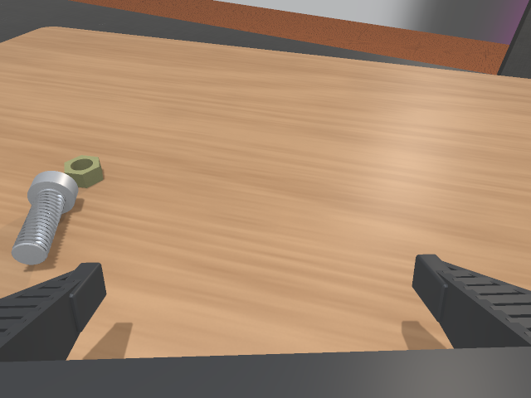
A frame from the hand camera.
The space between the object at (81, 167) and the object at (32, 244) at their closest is 9 mm.
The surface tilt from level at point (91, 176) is 89°.
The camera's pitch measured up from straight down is 51°.
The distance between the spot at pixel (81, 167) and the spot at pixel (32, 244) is 66 mm.
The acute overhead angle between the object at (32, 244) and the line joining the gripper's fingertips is 81°.
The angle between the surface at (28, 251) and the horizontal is 90°.
